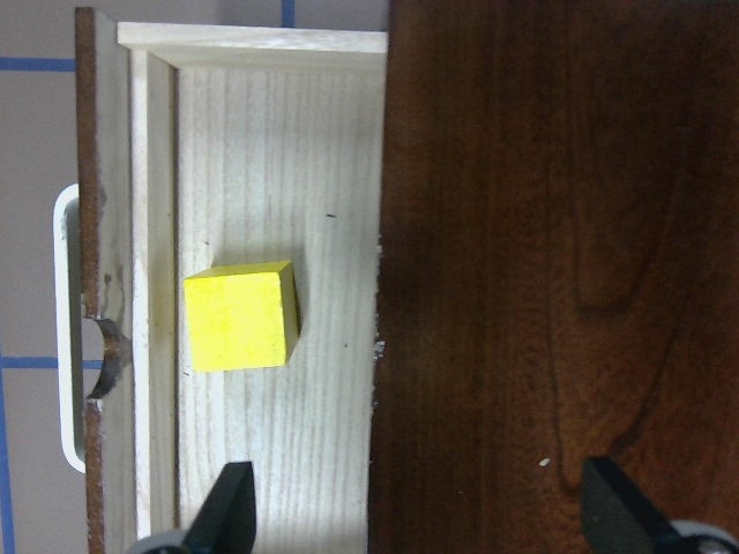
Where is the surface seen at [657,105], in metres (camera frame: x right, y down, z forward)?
(0.124, -0.076, 0.233)

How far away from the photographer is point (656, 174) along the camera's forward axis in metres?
0.237

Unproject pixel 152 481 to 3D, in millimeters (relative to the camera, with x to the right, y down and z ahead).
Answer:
(-127, 117, 309)

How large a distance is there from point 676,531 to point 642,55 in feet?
0.646

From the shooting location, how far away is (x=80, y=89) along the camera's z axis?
238 mm

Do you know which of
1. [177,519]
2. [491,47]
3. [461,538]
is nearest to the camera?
[491,47]

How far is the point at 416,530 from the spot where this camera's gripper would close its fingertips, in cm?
11.4

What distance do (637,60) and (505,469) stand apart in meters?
0.193

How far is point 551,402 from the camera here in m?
0.250

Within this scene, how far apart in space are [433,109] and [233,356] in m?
0.158

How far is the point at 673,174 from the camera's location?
9.37 inches

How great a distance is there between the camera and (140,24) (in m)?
0.252

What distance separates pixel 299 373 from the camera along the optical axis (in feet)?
1.087

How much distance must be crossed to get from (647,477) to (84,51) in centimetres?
32.6

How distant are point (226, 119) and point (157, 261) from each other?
3.53 inches

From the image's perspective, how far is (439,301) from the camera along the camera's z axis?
0.240m

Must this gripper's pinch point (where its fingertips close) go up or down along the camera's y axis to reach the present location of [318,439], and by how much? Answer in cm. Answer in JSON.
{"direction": "down", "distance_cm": 4.4}

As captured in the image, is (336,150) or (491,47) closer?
(491,47)

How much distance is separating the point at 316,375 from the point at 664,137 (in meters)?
0.225

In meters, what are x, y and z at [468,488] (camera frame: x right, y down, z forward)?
(0.045, 0.099, 0.254)

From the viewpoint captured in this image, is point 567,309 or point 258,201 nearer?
point 567,309

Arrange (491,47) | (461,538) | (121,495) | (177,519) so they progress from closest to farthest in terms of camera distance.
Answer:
(491,47), (461,538), (121,495), (177,519)

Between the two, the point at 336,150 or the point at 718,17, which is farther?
the point at 336,150

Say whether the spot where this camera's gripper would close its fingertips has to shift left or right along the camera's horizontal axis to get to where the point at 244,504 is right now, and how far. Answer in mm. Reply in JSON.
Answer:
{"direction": "left", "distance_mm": 45}

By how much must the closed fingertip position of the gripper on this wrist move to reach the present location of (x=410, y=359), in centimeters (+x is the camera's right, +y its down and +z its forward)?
(0.5, -2.1, 8.3)

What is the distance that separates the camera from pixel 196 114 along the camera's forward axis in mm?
306

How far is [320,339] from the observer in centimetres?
32.8
